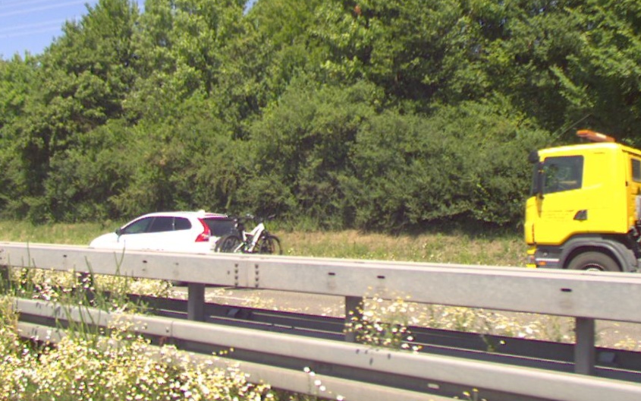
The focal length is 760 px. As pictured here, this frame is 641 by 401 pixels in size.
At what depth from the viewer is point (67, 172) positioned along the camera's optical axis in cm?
4205

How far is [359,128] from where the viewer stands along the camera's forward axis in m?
30.6

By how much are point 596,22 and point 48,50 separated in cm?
3778

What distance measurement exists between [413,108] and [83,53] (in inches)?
914

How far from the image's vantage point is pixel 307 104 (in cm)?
3304

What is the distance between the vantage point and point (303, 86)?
36.8m

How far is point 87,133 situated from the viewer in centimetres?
4495

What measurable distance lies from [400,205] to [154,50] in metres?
26.5

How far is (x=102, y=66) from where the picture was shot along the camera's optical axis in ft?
147

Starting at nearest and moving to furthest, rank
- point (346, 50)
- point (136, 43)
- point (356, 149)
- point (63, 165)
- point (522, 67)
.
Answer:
point (522, 67) → point (356, 149) → point (346, 50) → point (63, 165) → point (136, 43)

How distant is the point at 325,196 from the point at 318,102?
4.28 m

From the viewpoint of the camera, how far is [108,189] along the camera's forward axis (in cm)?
4158

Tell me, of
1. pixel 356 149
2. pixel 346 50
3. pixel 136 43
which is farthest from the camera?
pixel 136 43

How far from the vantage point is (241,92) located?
3764cm

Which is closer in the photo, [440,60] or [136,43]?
[440,60]

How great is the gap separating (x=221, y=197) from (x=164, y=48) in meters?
19.1

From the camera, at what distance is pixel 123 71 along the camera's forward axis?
4985cm

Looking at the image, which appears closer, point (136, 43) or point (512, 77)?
point (512, 77)

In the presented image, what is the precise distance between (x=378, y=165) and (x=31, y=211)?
975 inches

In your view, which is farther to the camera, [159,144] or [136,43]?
[136,43]

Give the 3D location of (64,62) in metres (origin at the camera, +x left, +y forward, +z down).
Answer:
(15.60, 44.76, -8.16)

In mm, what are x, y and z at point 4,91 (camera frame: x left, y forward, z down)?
(21019, 48546, -7022)

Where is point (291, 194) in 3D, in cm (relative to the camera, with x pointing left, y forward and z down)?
(133, 3368, -26)
